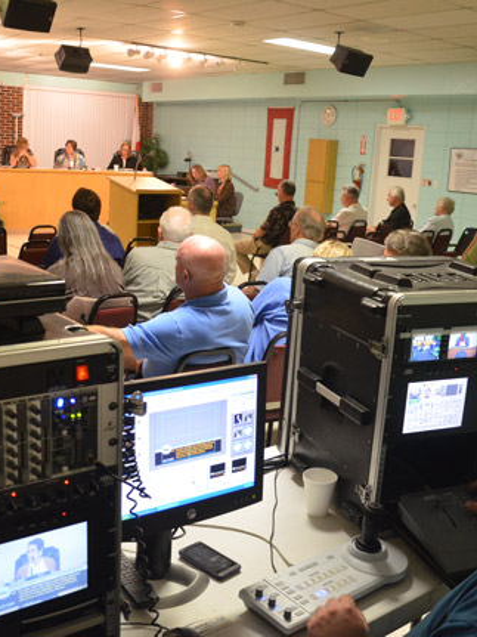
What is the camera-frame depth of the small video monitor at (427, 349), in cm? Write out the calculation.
Edges: (410, 347), (440, 347)
Physical span across the view ≈ 7.8 cm
Apparent span = 440 - 410 = 30 px
Focal length ≈ 730 px
Distance from the camera = focal length · physical span / apparent span = 730 · 7.8 / 30 = 189.8 cm
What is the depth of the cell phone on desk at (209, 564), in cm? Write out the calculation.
Edges: (184, 547), (234, 576)
Physical span across the view ≈ 14.0 cm
Apparent span = √((234 - 184)² + (576 - 547)²) = 58 px
Distance from the camera = focal length · physical span / apparent span = 730 · 14.0 / 58 = 176.2 cm
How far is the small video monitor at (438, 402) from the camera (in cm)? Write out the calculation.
Edges: (404, 406), (464, 406)
Physical span across the view ≈ 15.7 cm
Apparent span = 464 - 404 = 60 px
Distance from the camera = focal length · physical span / apparent span = 730 · 15.7 / 60 = 191.0 cm
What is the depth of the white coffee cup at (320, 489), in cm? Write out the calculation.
Edges: (320, 467), (320, 517)
Physical span across the view ≈ 13.5 cm
Apparent span = 517 - 467 = 50 px
Distance from the camera = focal length · physical span / apparent span = 730 · 13.5 / 50 = 197.1 cm
